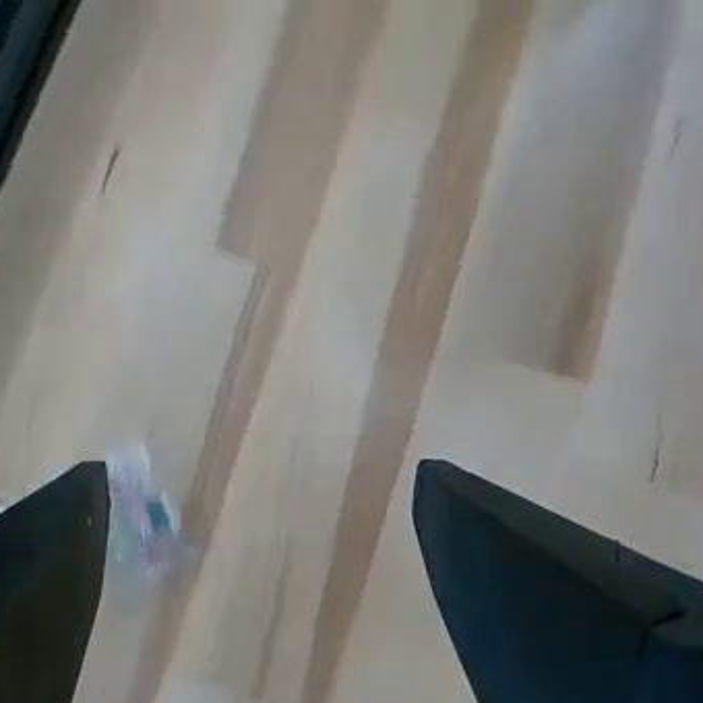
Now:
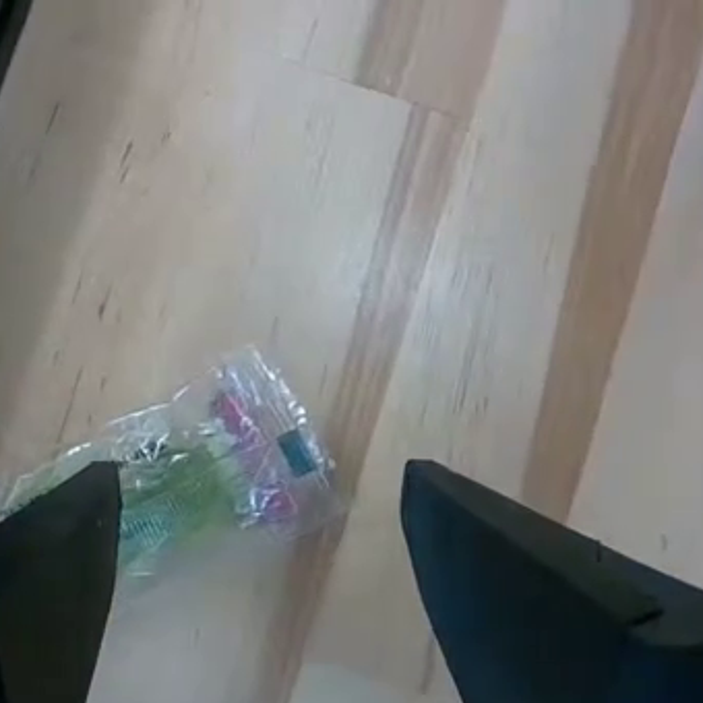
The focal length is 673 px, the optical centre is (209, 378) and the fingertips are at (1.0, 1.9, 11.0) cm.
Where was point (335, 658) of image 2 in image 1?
[190, 669]
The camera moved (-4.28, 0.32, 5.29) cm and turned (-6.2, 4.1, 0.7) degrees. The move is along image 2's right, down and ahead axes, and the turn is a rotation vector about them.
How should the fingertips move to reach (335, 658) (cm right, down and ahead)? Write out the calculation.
Match in image 1: (190, 669)
Lens distortion: small
Without the rotation = (190, 669) rotated by (6.2, -4.1, -0.7) degrees = (146, 588)
Shift in x = 146 - 335 = -189 px
Pixels from centre = 146 - 209 = -63 px
Depth = (focal length * move right - pixels from centre * move ahead) / shift = (673 * (-4.28) - (-63) * 5.29) / (-189) = (-2880.44 - (-333.27)) / (-189) = -2547.17 / (-189) = 13.5 cm
Right of the camera = (x - centre x) * depth / focal length = (335 - 209) * 13.5 / 673 = 2.5 cm
Down from the camera = (y - centre y) * depth / focal length = (658 - 378) * 13.5 / 673 = 5.6 cm
Offset = (right, down, depth) - fingertips = (2.5, 5.6, 13.5) - (1.0, 1.9, 11.0) = (1.5, 3.7, 2.5) cm
Between the fingers? no
